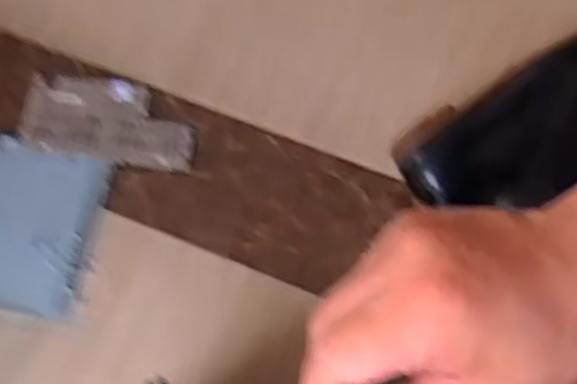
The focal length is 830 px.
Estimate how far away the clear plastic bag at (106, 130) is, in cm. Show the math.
Edges: (25, 99), (195, 141)
True size ≈ 18.5 cm
Size in the image = √((195 - 25)² + (141 - 99)²) = 175 px
Distance = focal length · true size / size in the image = 830 · 18.5 / 175 = 87.7 cm
